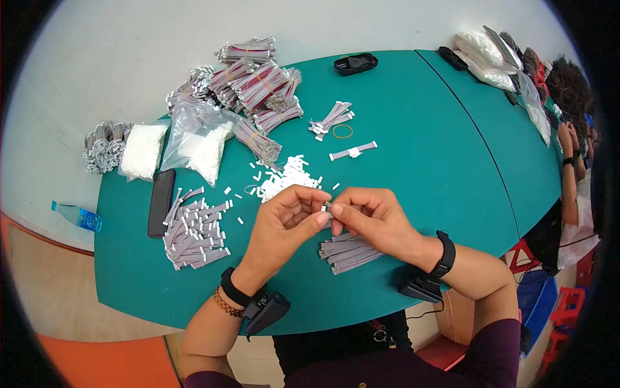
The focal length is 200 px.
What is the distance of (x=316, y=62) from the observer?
456 millimetres

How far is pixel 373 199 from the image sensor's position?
21.3 centimetres

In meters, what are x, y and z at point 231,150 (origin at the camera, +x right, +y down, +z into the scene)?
(-0.146, -0.079, 0.386)

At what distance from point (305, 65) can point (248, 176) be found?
1.107ft

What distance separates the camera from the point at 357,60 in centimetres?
41.0

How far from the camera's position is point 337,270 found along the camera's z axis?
27.3 centimetres

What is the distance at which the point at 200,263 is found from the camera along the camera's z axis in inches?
12.05

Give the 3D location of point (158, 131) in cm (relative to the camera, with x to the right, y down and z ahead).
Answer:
(-37.6, -14.9, 40.1)

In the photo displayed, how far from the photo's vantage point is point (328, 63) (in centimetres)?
45.1

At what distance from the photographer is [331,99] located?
1.282 ft

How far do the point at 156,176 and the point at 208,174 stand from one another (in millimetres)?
207

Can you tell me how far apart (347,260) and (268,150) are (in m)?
0.222

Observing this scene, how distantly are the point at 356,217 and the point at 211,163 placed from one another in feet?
0.942

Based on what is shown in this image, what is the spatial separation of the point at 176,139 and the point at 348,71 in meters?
0.418

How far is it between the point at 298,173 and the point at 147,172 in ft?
1.268

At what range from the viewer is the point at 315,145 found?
360mm

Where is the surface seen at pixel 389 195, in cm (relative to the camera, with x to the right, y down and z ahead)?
(9.7, 0.8, 20.9)

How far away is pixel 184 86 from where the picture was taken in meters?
0.406
